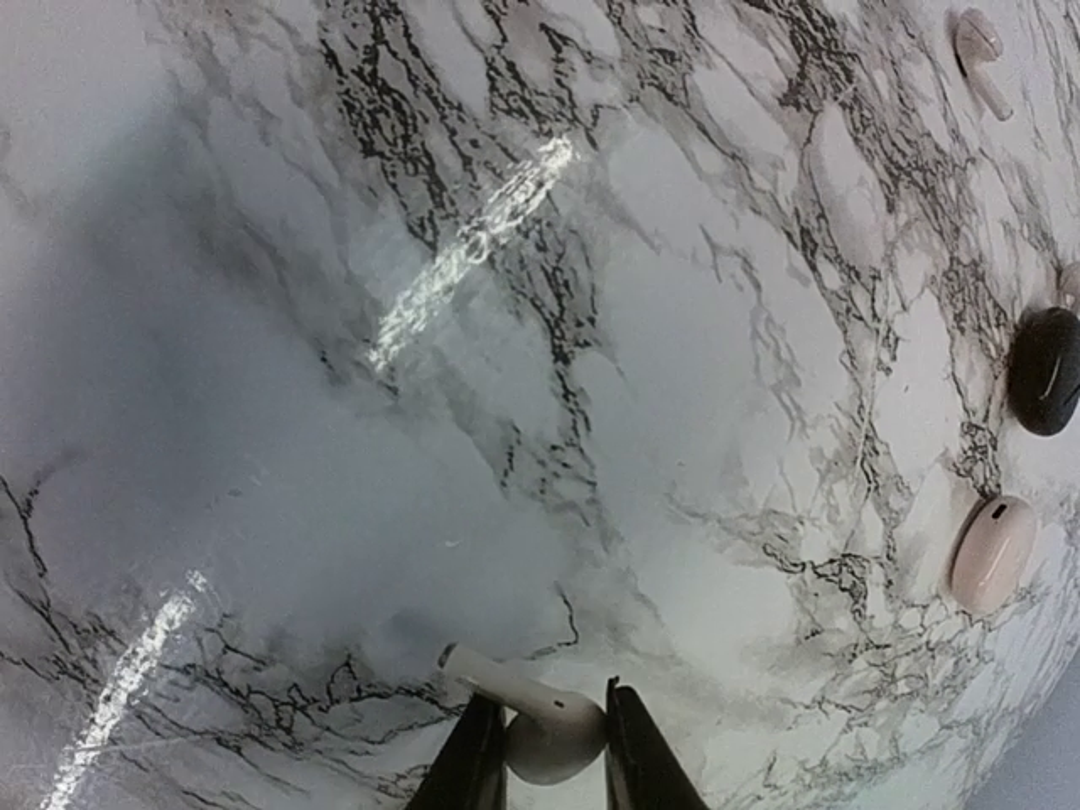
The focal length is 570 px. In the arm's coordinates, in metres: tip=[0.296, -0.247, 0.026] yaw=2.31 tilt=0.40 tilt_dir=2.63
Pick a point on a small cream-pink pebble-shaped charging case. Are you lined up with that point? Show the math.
Small cream-pink pebble-shaped charging case: pixel (999, 539)
Spot straight below the gripper: (555, 713)
Offset right in the image: about 0.176 m
Offset up in the image: about -0.017 m, ignoring height (the point only appears above the landing spot because of the viewpoint)
Image right, in the arm's axes = (cos(yaw), sin(yaw)) = (cos(2.31), sin(2.31)) = (-0.674, 0.739)
Image up, in the arm's axes = (-sin(yaw), cos(yaw)) = (-0.739, -0.674)
Move = offset right * image right + offset up * image up = 0.176 * (-0.674, 0.739) + (-0.017) * (-0.739, -0.674) = (-0.106, 0.142) m
Goal = tip + move = (0.296, -0.247) + (-0.106, 0.142) = (0.190, -0.105) m
Length of the move = sqrt((-0.106)^2 + 0.142^2) = 0.177 m
Lined up (within 0.02 m)? 0.177 >= 0.02, so no
